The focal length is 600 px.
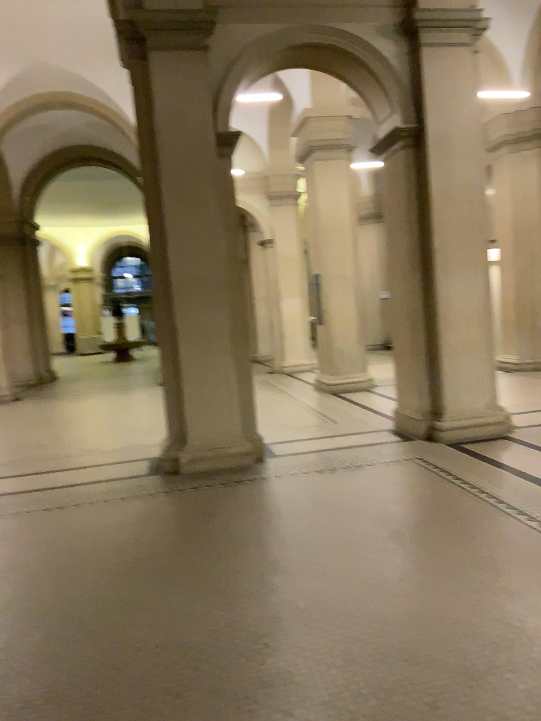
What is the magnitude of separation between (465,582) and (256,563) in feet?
3.85

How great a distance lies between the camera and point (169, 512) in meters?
4.58

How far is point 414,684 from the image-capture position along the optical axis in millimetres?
2289

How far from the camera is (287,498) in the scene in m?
4.70

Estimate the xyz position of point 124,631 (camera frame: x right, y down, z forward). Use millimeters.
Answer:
(-695, 1332, 2871)

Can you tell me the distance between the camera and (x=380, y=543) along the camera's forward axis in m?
3.66

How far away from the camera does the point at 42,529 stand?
4.45 meters

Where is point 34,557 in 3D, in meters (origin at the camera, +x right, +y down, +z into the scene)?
(-1.54, 1.34, 3.92)

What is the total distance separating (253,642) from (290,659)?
0.22 metres

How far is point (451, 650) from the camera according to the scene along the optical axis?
2.49 meters

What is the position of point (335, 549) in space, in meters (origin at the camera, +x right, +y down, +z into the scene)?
(0.40, 1.19, 3.64)

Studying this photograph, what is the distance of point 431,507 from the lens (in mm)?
4238

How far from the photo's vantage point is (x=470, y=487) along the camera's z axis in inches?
181

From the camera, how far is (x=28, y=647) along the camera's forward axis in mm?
2801
